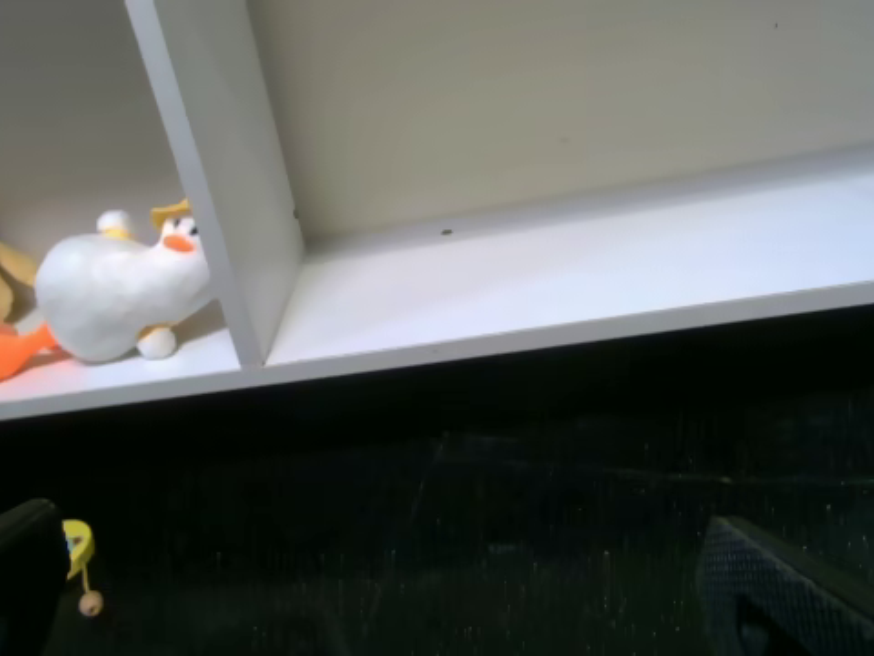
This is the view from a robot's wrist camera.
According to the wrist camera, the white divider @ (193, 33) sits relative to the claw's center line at 6.8 centimetres up.
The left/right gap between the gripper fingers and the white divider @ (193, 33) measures 8.2 centimetres to the left.
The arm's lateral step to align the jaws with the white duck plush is 13.5 centimetres to the left.
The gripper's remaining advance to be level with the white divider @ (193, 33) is 25.6 centimetres.
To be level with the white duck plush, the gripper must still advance 23.9 centimetres.
